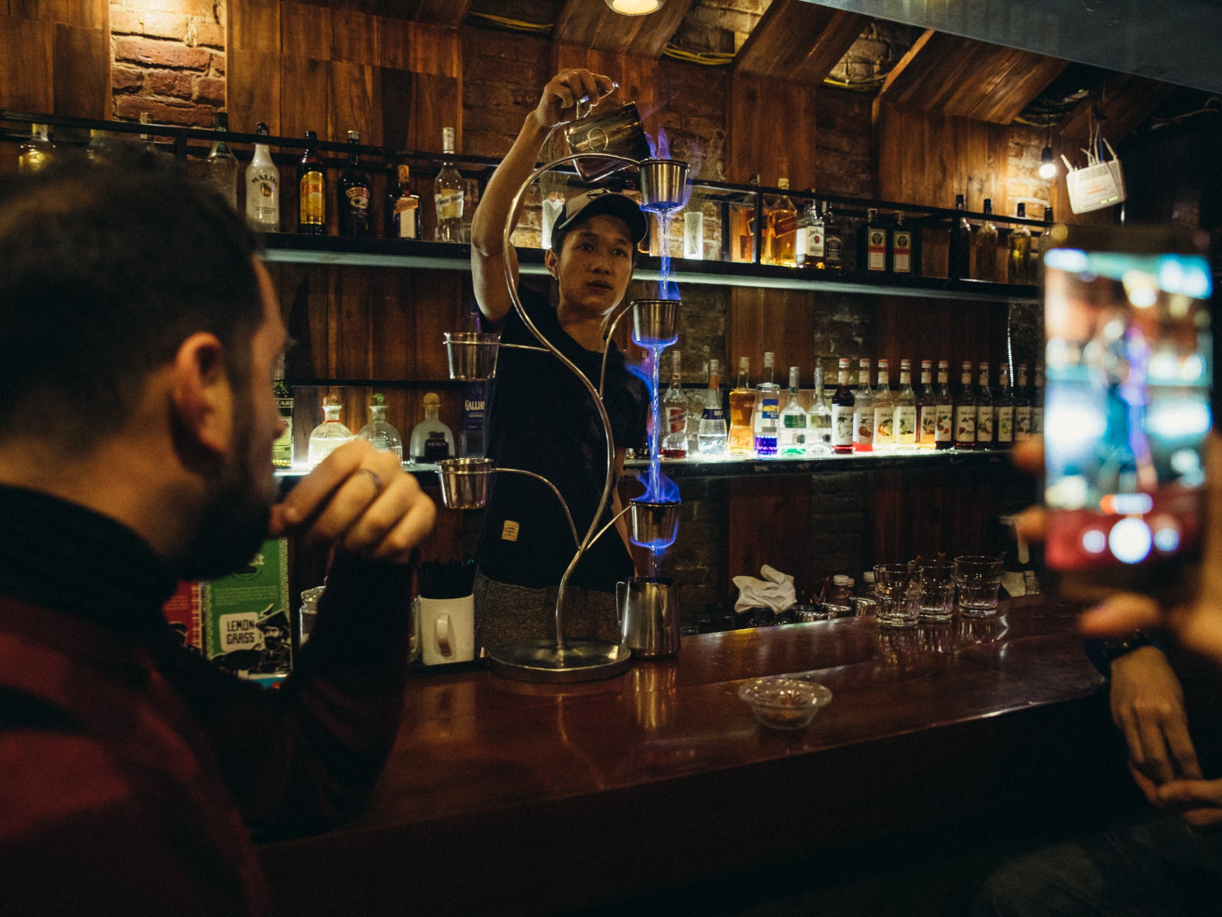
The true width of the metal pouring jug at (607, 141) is 0.10 metres.
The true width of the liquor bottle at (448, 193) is 0.08 metres.
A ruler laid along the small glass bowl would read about 0.13 metres.
